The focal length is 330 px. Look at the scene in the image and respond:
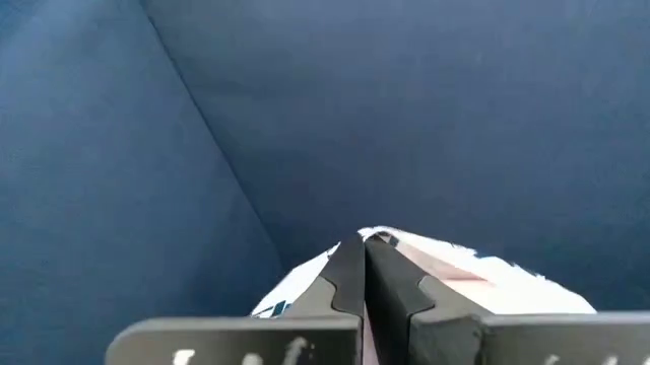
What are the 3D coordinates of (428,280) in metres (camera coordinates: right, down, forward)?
(0.022, 0.020, 0.071)

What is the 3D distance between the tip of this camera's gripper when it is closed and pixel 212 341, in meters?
0.077

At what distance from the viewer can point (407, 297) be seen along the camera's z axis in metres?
0.064

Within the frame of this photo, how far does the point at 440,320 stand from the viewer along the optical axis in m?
0.049

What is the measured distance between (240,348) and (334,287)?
34 millimetres

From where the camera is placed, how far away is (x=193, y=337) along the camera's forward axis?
0.036 m

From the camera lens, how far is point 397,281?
71mm

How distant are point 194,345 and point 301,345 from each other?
0.039 ft

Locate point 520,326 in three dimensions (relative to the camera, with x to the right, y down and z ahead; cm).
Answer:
(2.1, 1.5, 3.5)

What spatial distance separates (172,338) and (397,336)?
4.7 centimetres

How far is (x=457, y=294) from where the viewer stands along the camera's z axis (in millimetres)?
65

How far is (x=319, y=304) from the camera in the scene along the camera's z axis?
62 millimetres

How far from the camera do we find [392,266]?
79 mm

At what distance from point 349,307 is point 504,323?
0.100 ft

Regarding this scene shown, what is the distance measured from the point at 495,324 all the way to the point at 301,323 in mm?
21

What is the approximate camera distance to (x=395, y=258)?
8.4cm

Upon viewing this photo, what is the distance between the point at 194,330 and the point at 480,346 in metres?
0.032

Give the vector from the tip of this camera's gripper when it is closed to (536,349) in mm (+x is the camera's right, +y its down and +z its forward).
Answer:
(13, -1, -74)

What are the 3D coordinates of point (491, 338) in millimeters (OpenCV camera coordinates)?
(18, 17, 36)

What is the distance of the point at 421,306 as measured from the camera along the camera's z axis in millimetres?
60
